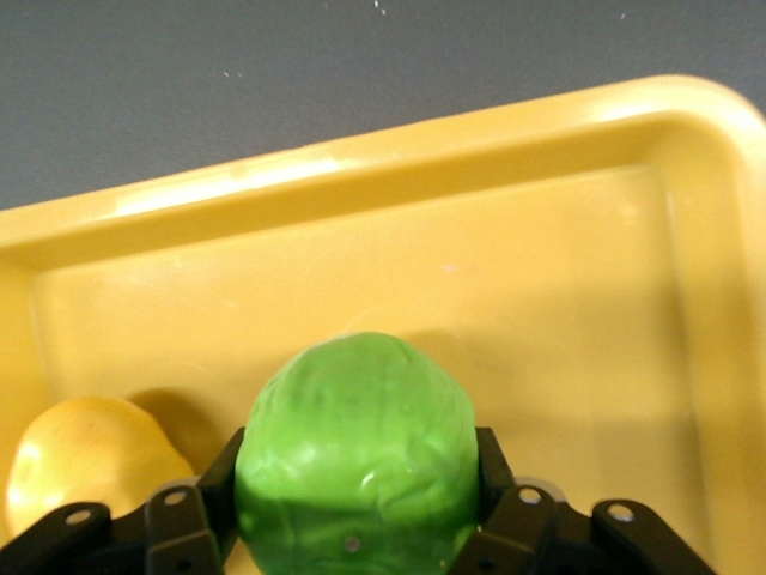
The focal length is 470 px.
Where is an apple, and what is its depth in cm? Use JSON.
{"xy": [356, 455], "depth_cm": 11.2}
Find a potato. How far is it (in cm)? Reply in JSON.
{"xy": [78, 462], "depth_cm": 15.3}
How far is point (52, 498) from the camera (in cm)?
14.9
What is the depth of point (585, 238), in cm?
18.4
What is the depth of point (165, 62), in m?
0.202
